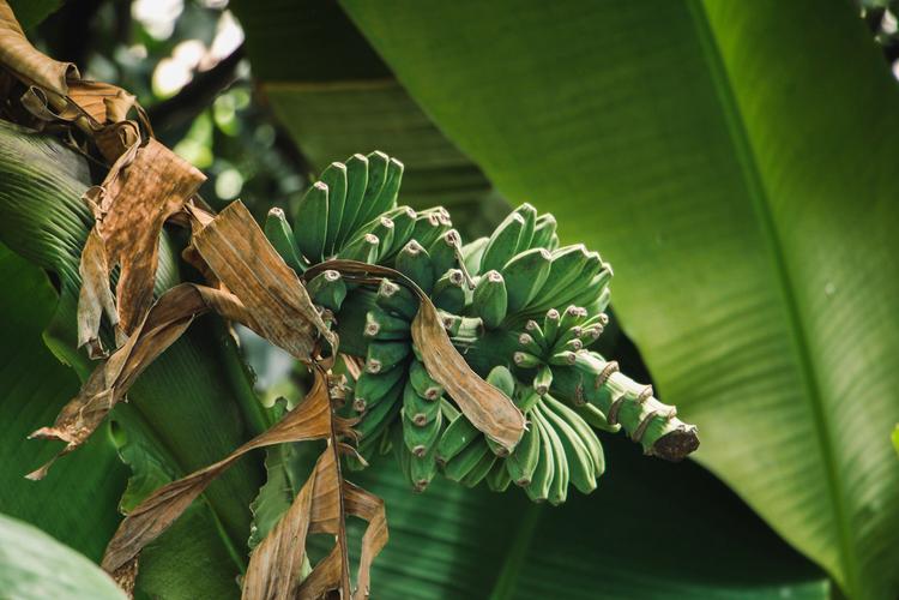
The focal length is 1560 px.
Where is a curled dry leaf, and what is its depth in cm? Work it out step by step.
Location: (133, 363)
Opposite edges: (28, 475), (210, 288)
Size in pixels = sqrt((210 - 28)**2 + (475 - 288)**2) = 261 px
True size ~ 26.4 cm
Distance from the camera = focal length * true size / size in pixels = 1560 * 26.4 / 261 = 157.8 cm
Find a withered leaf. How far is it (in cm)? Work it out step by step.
Location: (200, 479)
Opposite edges: (102, 563), (327, 397)
Size in pixels = sqrt((327 - 102)**2 + (563 - 397)**2) = 280 px
True size ~ 29.2 cm
Distance from the camera = focal length * true size / size in pixels = 1560 * 29.2 / 280 = 162.7 cm
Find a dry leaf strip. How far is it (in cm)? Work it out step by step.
Location: (444, 359)
Opposite edges: (353, 261), (518, 441)
Size in pixels = sqrt((518 - 353)**2 + (441 - 261)**2) = 244 px
True size ~ 24.4 cm
Distance from the camera = focal length * true size / size in pixels = 1560 * 24.4 / 244 = 156.0 cm
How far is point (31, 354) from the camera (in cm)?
196.7
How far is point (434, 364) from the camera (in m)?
1.561
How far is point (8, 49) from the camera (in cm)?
171.1
